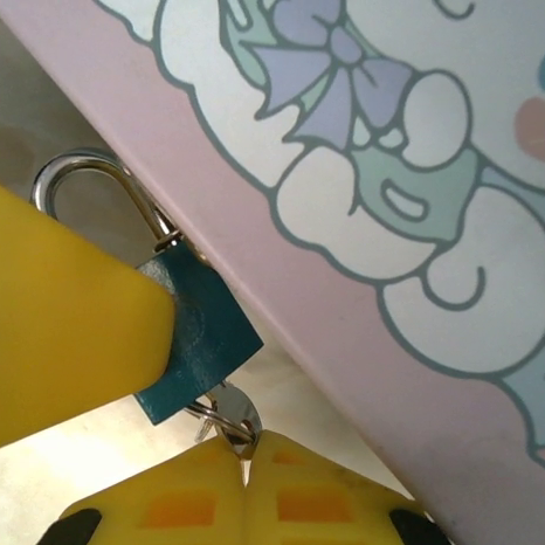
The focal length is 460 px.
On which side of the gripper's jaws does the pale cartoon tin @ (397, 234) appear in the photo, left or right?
Right
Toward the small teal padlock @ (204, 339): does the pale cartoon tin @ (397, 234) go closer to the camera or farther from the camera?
Farther
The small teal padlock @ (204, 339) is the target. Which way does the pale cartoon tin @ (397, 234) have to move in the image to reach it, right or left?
Left
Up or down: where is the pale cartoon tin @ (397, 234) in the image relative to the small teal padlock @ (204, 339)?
Up
